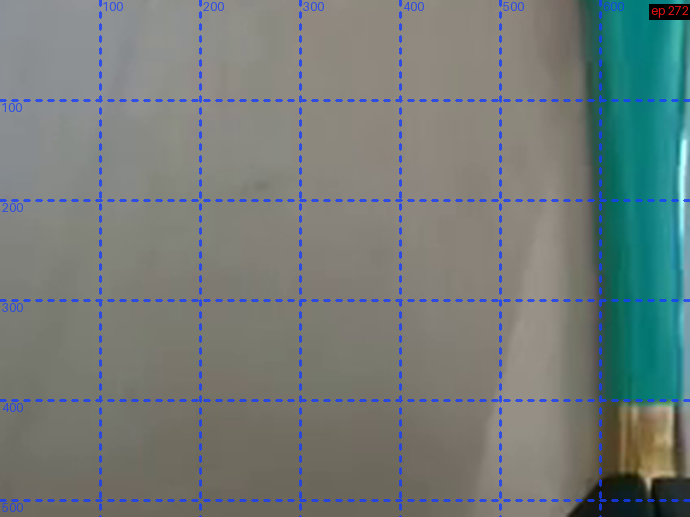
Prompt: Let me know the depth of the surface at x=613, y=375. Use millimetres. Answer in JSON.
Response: {"estimate_mm": 122}

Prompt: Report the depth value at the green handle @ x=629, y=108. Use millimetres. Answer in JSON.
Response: {"estimate_mm": 123}

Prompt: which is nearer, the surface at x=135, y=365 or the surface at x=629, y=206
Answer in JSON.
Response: {"estimate": "surface at x=135, y=365"}

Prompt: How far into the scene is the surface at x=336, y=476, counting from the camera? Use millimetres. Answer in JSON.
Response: {"estimate_mm": 108}

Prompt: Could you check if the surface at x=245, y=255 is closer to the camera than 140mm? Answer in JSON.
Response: {"estimate": true}

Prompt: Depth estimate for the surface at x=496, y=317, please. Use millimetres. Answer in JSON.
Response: {"estimate_mm": 117}

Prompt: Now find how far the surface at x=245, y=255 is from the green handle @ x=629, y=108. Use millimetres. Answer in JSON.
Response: {"estimate_mm": 49}

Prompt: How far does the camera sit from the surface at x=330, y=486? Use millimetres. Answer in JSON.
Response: {"estimate_mm": 107}

